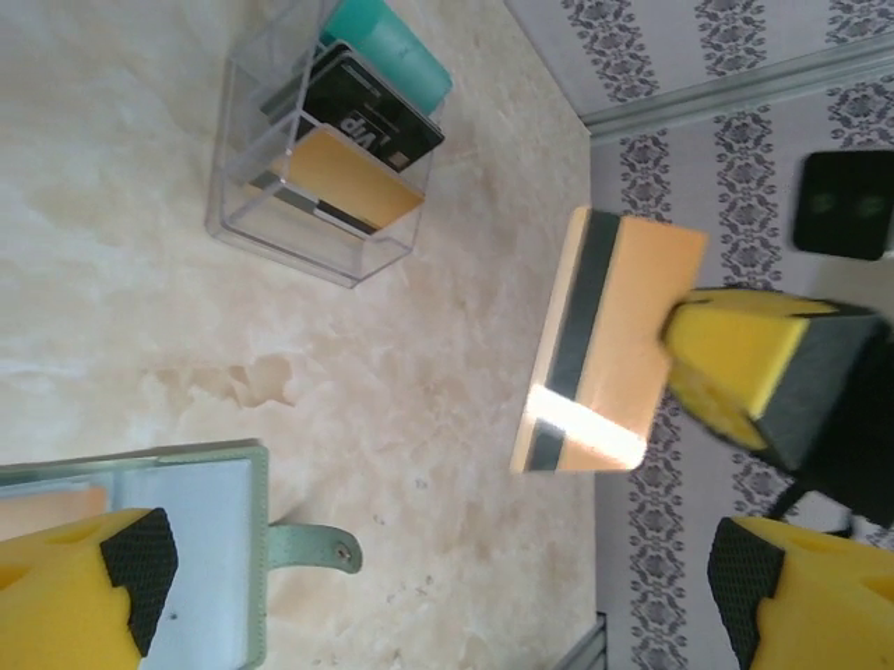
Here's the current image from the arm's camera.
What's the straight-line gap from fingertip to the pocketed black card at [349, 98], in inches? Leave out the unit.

9.2

